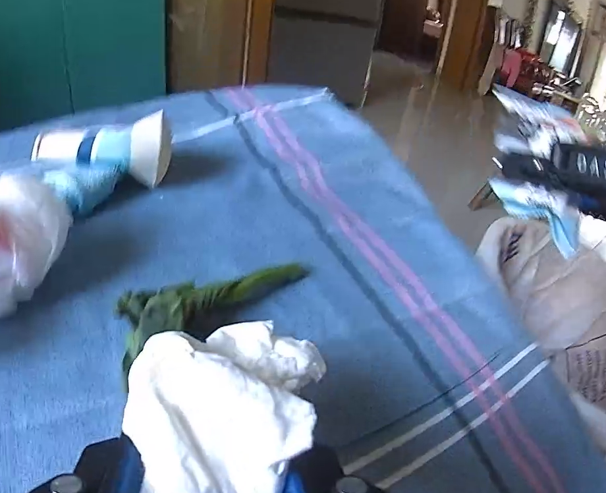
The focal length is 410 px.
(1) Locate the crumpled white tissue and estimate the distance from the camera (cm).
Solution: (223,421), 8.9 cm
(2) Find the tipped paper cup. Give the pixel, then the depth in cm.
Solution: (118,147), 24.2 cm
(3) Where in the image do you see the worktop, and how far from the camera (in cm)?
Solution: (26,414), 13.0 cm
